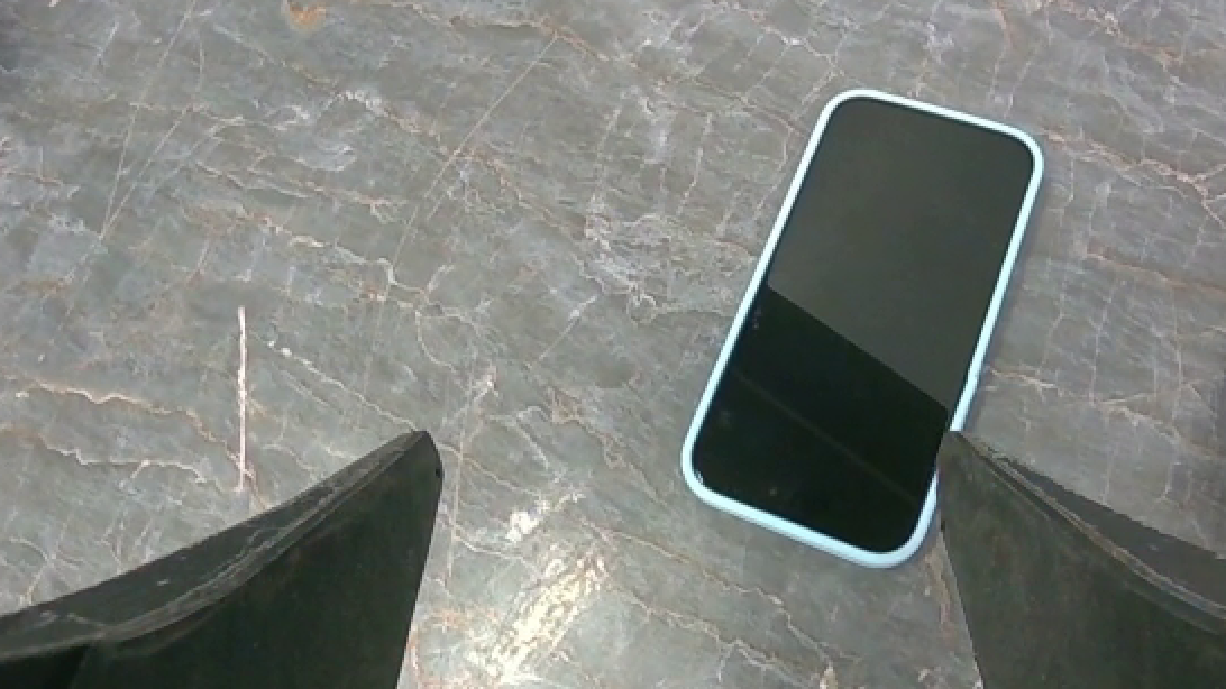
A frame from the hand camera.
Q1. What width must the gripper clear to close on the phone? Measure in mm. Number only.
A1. 75

